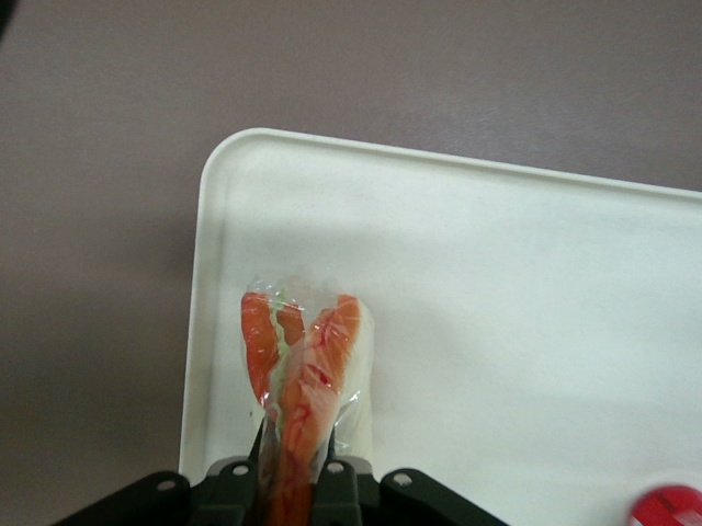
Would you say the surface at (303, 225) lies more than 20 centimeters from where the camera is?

yes

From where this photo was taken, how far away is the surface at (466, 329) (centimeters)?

about 24 centimeters

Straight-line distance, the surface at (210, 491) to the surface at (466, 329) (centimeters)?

about 17 centimeters

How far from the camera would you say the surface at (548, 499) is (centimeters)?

about 26 centimeters

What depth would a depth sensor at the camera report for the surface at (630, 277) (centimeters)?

about 23 centimeters

